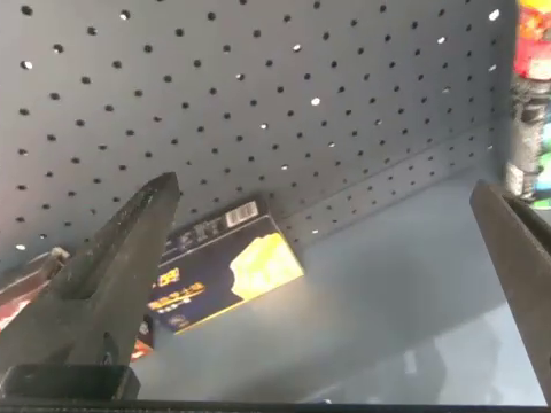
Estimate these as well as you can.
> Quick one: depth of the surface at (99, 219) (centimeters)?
36.4 centimeters.
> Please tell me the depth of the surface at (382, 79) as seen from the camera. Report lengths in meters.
0.339 meters.
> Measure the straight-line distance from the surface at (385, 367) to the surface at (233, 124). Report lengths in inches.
10.1 inches.
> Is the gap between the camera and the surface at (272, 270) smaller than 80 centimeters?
Yes.
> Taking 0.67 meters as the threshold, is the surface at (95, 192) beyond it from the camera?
No.
